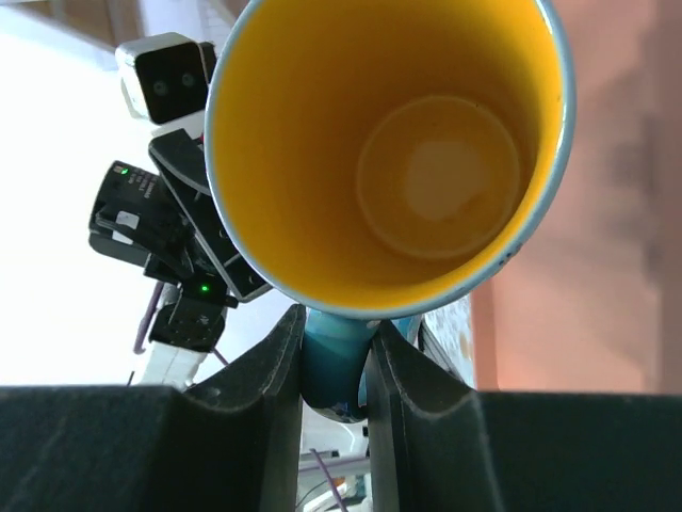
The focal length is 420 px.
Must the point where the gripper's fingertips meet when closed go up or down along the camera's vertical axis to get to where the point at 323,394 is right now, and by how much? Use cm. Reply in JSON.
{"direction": "down", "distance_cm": 1.8}

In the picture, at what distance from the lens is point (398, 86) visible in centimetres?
14.0

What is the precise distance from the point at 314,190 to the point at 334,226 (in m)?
0.014

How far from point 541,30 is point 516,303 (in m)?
0.284

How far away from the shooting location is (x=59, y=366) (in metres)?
0.881

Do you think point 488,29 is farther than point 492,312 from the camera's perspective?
No

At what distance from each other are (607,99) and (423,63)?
0.124 metres

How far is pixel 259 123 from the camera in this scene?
126 mm

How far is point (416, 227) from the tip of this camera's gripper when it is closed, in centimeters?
4.2

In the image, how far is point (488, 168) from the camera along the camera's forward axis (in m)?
0.140

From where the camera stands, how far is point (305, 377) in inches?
4.63

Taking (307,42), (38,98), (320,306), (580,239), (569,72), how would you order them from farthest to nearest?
1. (38,98)
2. (580,239)
3. (307,42)
4. (320,306)
5. (569,72)

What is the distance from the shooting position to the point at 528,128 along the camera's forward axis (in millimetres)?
113

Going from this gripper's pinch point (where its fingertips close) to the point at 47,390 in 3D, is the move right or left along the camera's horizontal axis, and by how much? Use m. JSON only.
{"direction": "left", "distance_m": 0.023}

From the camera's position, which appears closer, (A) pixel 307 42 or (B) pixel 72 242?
(A) pixel 307 42

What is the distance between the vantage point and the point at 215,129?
116mm

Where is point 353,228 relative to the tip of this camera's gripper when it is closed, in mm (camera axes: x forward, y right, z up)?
(2, 6, 31)

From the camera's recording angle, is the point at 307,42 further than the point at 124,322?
No

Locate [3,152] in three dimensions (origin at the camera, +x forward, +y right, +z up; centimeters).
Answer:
(82.0, -66.9, 21.5)

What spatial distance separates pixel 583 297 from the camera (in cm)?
23.8

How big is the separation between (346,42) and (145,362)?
36.8 cm

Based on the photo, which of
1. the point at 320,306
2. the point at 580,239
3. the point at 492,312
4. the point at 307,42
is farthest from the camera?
the point at 492,312

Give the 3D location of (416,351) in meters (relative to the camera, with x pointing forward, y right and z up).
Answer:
(0.099, 0.018, -0.021)

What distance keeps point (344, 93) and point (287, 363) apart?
0.091 m

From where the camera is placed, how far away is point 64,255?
845 mm

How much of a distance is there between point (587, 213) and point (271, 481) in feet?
0.726

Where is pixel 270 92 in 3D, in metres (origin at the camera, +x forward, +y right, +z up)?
(0.125, -0.021, 0.050)
